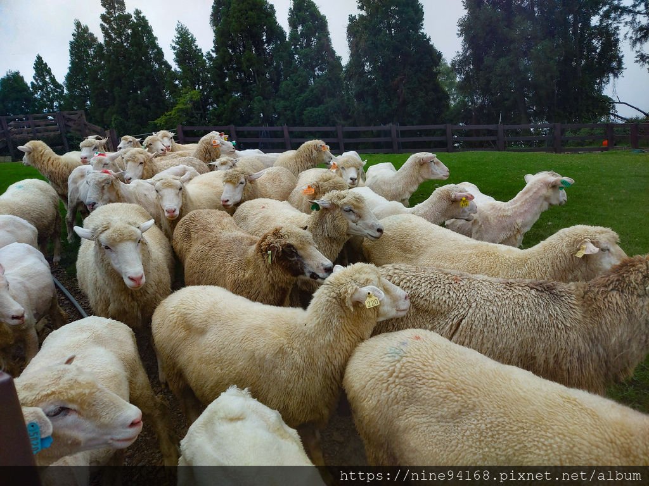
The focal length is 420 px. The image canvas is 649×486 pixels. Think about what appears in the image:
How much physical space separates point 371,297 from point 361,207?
203 centimetres

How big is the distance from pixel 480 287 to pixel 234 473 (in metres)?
2.29

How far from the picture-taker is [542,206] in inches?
245

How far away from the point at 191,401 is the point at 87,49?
3608cm

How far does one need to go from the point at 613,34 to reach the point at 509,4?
204 inches

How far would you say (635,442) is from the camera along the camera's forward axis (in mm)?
2025

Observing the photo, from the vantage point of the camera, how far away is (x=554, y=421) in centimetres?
216

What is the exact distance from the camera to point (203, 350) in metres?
3.25

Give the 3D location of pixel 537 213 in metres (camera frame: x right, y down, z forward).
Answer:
(3.12, -0.43, 6.19)

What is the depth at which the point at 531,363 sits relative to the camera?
10.4ft

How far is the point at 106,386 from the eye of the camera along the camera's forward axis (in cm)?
285

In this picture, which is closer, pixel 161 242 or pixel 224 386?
pixel 224 386

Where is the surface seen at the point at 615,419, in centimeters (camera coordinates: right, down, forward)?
(147, 89, 214)

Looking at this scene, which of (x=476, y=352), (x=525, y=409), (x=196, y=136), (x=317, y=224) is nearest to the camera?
(x=525, y=409)

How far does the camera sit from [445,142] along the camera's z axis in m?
20.0

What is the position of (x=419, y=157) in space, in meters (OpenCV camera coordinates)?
(1.84, -1.66, 8.16)

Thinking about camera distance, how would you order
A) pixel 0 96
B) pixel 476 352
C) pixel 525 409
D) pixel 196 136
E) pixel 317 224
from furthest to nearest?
pixel 0 96 > pixel 196 136 > pixel 317 224 > pixel 476 352 > pixel 525 409

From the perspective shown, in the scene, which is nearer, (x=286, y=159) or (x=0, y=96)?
(x=286, y=159)

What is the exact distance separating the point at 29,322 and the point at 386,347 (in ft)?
12.3

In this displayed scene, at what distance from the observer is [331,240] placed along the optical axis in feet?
16.2

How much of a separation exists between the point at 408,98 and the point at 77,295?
66.2 ft

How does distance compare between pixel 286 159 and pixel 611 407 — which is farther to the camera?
pixel 286 159

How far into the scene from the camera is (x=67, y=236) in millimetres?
8680
